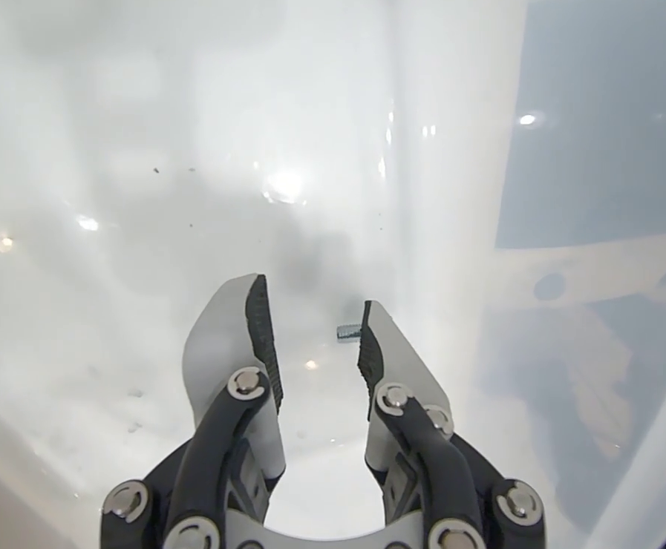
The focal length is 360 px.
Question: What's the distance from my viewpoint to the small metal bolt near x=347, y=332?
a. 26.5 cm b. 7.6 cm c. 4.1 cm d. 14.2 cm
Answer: d

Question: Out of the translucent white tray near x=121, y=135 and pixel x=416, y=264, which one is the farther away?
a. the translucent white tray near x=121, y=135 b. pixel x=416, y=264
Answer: b

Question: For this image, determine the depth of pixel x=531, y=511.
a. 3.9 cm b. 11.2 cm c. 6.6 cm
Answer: c

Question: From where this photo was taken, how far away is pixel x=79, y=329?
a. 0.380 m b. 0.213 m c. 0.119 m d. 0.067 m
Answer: c

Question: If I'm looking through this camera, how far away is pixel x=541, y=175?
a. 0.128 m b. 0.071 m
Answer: a

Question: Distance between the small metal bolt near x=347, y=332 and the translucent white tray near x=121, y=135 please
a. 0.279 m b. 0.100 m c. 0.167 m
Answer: b

